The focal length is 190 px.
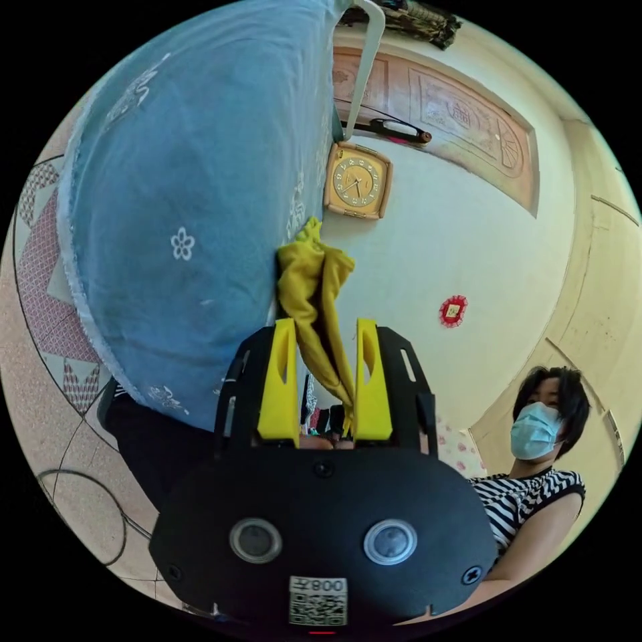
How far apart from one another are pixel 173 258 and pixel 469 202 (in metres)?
1.835

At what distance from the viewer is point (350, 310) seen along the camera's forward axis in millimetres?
1565

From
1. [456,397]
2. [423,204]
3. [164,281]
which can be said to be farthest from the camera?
[456,397]

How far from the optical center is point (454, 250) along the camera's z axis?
4.077ft

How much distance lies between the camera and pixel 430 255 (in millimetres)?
1283

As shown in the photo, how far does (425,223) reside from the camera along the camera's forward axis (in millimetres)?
1162

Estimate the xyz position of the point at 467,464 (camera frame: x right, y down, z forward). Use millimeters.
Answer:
(1992, 1903, 1708)

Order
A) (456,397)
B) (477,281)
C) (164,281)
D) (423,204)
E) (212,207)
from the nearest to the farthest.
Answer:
1. (212,207)
2. (164,281)
3. (423,204)
4. (477,281)
5. (456,397)

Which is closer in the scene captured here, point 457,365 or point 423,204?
point 423,204

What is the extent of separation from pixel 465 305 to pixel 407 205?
107.5cm

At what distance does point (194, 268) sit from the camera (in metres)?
0.139

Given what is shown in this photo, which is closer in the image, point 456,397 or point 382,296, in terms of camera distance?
point 382,296

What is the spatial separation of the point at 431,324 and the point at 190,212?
187.9 centimetres

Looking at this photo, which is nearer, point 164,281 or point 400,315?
point 164,281

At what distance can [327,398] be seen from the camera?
216.6 centimetres

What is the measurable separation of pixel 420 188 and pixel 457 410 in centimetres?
311.7

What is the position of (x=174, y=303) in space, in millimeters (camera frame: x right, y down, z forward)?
(-151, -24, 153)

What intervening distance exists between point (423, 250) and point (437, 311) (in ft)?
1.922

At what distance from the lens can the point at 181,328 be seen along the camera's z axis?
169 millimetres

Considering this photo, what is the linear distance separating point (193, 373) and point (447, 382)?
8.625 ft

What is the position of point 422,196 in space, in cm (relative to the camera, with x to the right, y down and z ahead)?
(72.3, -95.2, 105.6)

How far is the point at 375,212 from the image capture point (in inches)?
43.37

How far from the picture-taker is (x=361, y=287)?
1.456 meters
